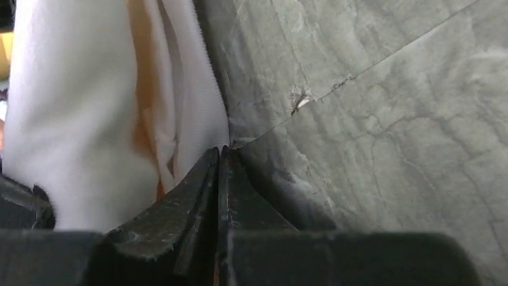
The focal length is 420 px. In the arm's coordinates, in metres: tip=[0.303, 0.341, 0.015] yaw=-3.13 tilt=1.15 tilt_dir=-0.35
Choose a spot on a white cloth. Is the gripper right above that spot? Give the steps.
White cloth: pixel (115, 106)
Spot straight below the gripper: (221, 158)
Error right in the image ≈ 0.007 m (as if seen from straight overhead; perspective puts the point's pixel left of the landing spot)
Error up in the image ≈ 0.035 m
Image right, in the arm's axes = (cos(yaw), sin(yaw)) = (cos(-3.13), sin(-3.13)) = (-1.000, -0.012)
Image up, in the arm's axes = (-sin(yaw), cos(yaw)) = (0.012, -1.000)
Move = error right × image right + error up × image up = 0.007 × (-1.000, -0.012) + 0.035 × (0.012, -1.000) = (-0.007, -0.035) m
Goal = tip + move = (0.303, 0.341) + (-0.007, -0.035) = (0.296, 0.306) m
Length of the move = √((-0.007)² + (-0.035)²) = 0.036 m
Lined up (within 0.02 m)? 0.036 ≥ 0.02, so no
